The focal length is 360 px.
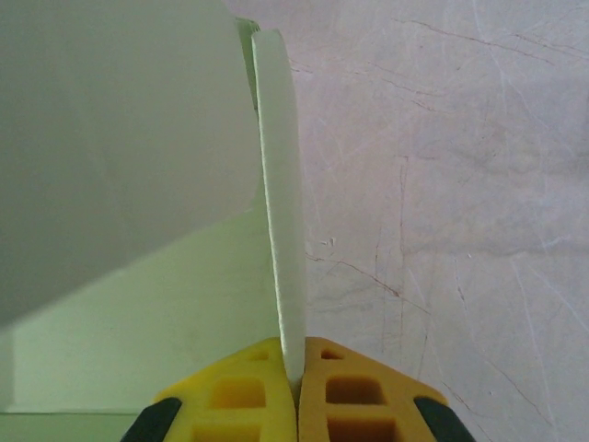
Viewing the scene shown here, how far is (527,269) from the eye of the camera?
0.127 meters

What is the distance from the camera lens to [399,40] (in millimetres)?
171

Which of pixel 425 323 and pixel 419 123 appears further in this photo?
pixel 419 123

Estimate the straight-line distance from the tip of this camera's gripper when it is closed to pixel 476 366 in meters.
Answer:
0.074

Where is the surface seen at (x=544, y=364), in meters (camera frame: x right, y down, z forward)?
(0.084, 0.047, 0.119)

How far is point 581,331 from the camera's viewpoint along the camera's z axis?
0.385ft

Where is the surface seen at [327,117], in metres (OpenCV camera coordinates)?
(0.018, -0.051, 0.175)

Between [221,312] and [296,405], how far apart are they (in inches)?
4.48

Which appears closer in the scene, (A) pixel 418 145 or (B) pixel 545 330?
(B) pixel 545 330

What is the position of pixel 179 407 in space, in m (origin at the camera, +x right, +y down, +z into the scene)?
(-0.019, 0.031, 0.061)

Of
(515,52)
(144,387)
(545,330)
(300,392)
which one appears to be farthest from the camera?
(144,387)

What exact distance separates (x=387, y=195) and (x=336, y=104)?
5.4 centimetres

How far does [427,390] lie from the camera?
2.53 inches

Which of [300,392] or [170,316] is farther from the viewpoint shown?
[170,316]

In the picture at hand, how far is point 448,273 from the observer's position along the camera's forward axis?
137 mm

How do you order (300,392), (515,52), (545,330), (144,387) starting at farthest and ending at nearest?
(144,387)
(515,52)
(545,330)
(300,392)

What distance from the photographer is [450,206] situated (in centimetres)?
14.3

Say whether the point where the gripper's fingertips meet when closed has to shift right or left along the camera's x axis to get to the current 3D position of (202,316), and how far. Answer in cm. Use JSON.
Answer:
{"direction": "left", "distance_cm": 4.3}

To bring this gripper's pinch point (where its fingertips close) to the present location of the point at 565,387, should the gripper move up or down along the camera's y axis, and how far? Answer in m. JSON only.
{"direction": "down", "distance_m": 0.018}

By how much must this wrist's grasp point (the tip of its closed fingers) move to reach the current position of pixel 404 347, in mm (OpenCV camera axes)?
(42, 12, 44)

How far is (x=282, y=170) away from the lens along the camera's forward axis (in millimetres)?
72

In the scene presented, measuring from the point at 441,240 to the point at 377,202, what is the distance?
0.030 m

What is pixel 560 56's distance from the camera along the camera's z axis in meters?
0.141

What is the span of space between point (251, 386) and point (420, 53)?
0.522 ft

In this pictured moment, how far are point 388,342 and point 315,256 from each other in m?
0.046

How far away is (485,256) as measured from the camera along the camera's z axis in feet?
0.439

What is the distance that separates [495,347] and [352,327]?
0.167 feet
